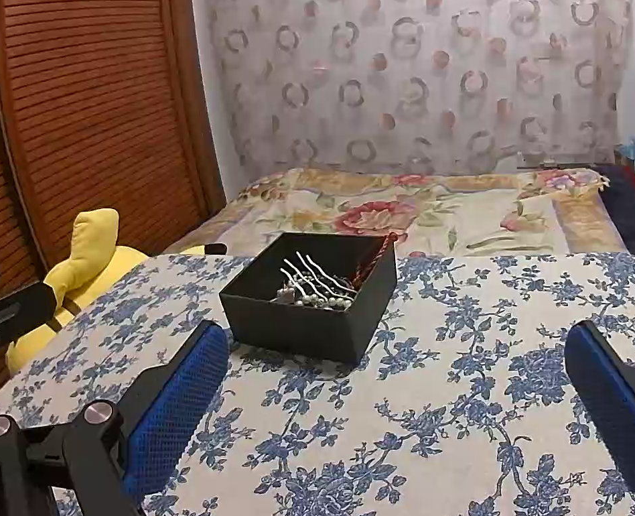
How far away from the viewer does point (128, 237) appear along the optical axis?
3.773ft

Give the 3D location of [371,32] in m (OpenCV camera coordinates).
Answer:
(0.244, -1.159, 1.893)

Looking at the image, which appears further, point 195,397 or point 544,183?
point 544,183

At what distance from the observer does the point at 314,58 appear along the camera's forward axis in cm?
204.6

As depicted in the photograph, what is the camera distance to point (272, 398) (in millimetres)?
323

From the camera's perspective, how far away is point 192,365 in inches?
3.94

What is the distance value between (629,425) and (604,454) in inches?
7.95

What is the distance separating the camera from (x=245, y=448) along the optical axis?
280 millimetres

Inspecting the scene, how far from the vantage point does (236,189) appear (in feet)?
8.462

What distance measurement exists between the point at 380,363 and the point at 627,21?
2208mm

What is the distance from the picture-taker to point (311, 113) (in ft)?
7.232

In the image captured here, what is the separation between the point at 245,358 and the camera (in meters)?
0.374

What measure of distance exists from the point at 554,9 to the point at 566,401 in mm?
2073

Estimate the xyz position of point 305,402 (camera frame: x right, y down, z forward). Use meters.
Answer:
(-0.013, 0.114, 0.313)

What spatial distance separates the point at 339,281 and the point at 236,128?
2186 mm

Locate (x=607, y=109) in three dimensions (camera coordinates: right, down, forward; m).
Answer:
(1.481, -0.750, 1.640)

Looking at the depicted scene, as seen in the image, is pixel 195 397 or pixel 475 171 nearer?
pixel 195 397

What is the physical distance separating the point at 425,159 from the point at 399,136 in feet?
0.626

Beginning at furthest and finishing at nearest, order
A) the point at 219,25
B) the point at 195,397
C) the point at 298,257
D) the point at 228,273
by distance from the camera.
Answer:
the point at 219,25, the point at 228,273, the point at 298,257, the point at 195,397

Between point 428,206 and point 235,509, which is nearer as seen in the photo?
point 235,509

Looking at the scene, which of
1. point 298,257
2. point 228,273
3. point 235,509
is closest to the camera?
point 235,509

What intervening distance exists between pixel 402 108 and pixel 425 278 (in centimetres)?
182.6

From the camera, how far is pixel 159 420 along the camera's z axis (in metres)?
0.082
